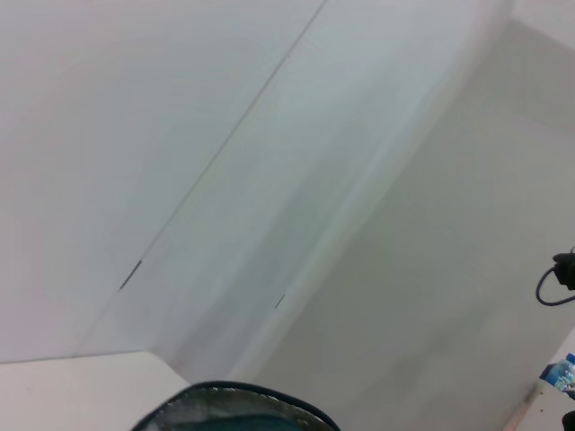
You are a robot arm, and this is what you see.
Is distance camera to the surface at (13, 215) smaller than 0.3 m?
no
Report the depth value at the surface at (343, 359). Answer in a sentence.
The camera sees the surface at (343, 359) at a depth of 1.48 m.
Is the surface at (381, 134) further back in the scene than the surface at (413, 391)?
no
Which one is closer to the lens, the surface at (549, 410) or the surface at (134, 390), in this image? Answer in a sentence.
Measured from the camera, the closer of the surface at (549, 410) and the surface at (134, 390) is the surface at (134, 390).
